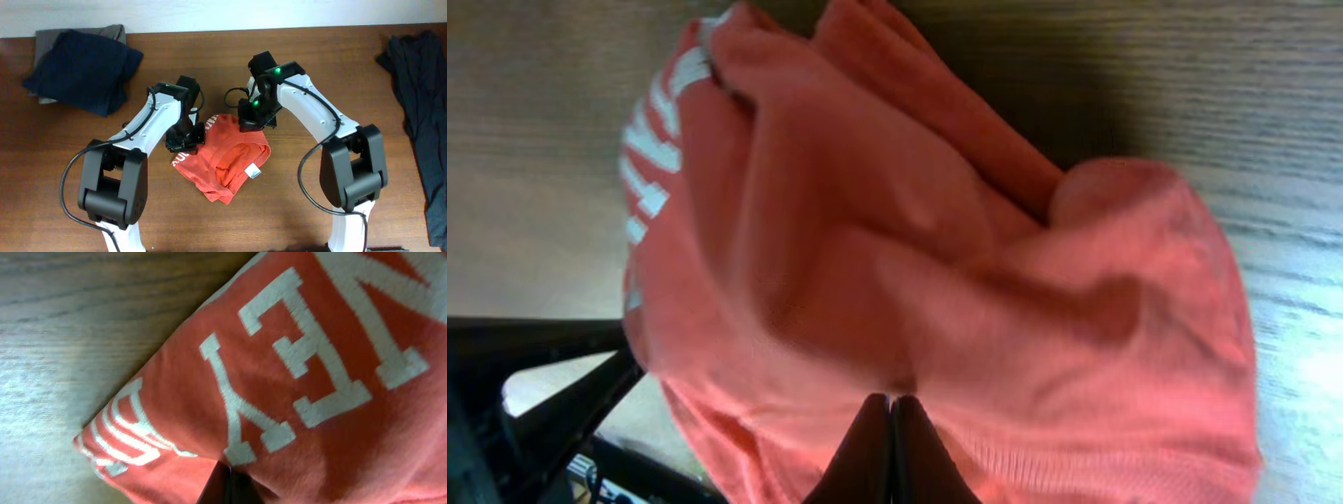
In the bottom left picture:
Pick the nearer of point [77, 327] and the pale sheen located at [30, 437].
Point [77, 327]
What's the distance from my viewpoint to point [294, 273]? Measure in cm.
About 6.9 centimeters
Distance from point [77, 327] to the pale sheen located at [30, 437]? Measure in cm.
About 7.2 centimeters
